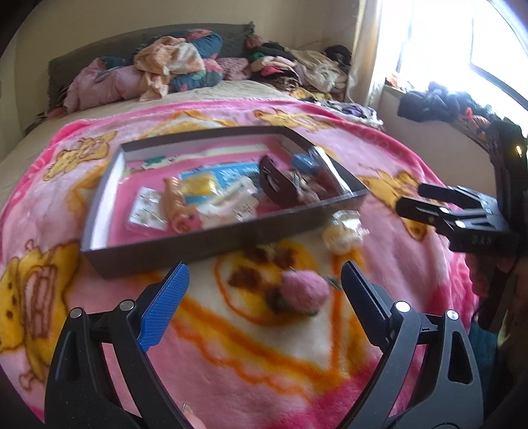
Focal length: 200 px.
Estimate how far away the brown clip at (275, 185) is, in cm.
22.1
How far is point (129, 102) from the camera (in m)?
0.77
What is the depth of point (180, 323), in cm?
12.5
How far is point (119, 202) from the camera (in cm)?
21.1
